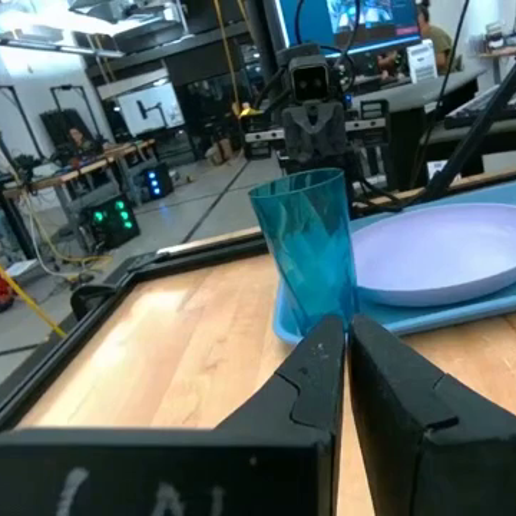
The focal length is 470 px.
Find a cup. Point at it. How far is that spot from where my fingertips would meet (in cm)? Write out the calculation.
Where the fingertips would meet: pixel (343, 343), depth ≈ 11.0 cm
Cup: pixel (301, 201), depth ≈ 39.2 cm
Ahead = object depth − fingertip depth = 39.2 − 11.0 = 28.2 cm
Right of the fingertips ≈ -0.9 cm
Down from the fingertips ≈ -7.0 cm
Total distance = √(ahead² + right² + down²) = √(28.2² + (-0.9)² + (-7.0)²) = 29.1 cm
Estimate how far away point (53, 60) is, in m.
5.39
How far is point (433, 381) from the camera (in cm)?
7.2
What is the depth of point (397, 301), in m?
0.46
